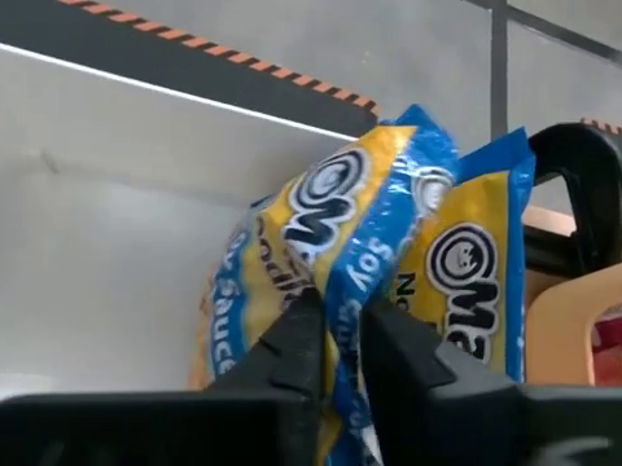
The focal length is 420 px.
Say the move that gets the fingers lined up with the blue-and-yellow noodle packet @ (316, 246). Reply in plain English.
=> 0.8 cm to the left and 1.8 cm up to line up with the blue-and-yellow noodle packet @ (316, 246).
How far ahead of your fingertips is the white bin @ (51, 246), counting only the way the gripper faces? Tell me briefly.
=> Around 7.1 cm to go.
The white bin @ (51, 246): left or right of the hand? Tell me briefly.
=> The white bin @ (51, 246)? left.
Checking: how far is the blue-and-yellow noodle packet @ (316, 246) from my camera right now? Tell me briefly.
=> The depth is 10.0 cm.
